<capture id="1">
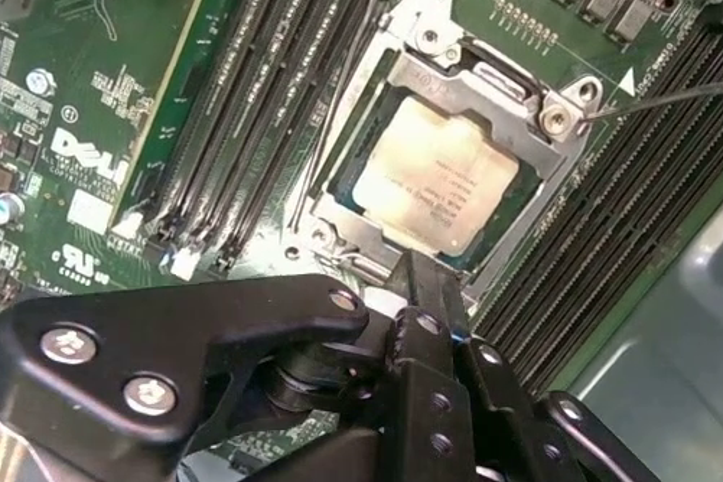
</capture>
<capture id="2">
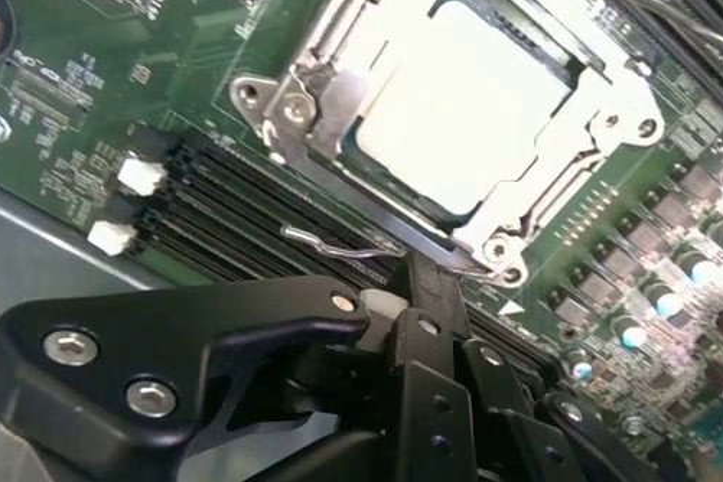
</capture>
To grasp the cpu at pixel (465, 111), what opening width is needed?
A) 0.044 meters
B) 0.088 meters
A)
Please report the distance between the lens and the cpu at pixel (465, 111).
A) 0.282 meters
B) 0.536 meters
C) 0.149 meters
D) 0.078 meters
C)
